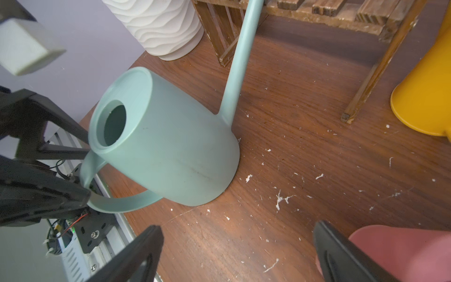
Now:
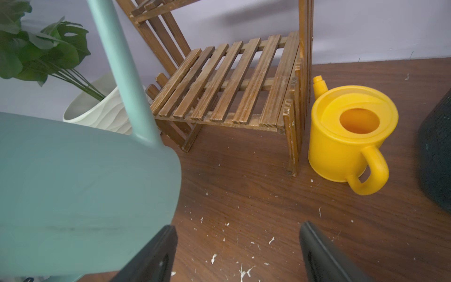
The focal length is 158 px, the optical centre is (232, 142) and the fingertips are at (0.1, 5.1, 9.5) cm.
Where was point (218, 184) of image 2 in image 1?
[263, 108]
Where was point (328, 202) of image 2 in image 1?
[405, 154]
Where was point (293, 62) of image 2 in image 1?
out of view
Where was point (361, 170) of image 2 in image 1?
out of view
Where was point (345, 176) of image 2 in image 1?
[446, 128]
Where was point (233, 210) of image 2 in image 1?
[277, 138]
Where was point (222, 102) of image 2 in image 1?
out of view
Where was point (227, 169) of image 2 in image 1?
[276, 95]
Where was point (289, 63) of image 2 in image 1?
out of view
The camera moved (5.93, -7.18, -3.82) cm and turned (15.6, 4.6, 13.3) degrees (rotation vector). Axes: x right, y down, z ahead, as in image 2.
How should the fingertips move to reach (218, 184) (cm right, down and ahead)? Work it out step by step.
Match in image 1: (263, 108)
Lens distortion: small, but non-square pixels can throw off triangulation
Depth by eye: about 35.0 cm
Right of the camera: about -3.2 cm
Down from the camera: about 8.7 cm
From the fingertips = (right, down, depth) - fingertips = (-3.2, 8.7, 35.0) - (0.1, 5.1, 9.5) = (-3.3, 3.6, 25.5) cm
If I closed now, would that point be between the fingertips? no
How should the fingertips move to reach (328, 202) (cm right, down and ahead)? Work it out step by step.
Match in image 1: (405, 154)
Lens distortion: small
Without the rotation = (405, 154) rotated by (-15.6, -4.6, -13.3) degrees = (386, 158)
Disparity in x = 386 - 328 = 58 px
Pixels from centre = 386 - 232 = 154 px
Depth = (focal length * move right - pixels from centre * move ahead) / disparity = (158 * 5.93 - 154 * (-3.82)) / 58 = (936.94 - (-588.28)) / 58 = 1525.22 / 58 = 26.3 cm
Right of the camera: about 15.9 cm
Down from the camera: about 9.3 cm
From the fingertips = (right, down, depth) - fingertips = (15.9, 9.3, 26.3) - (0.1, 5.1, 9.5) = (15.8, 4.2, 16.8) cm
If I closed now, would that point be between the fingertips? no
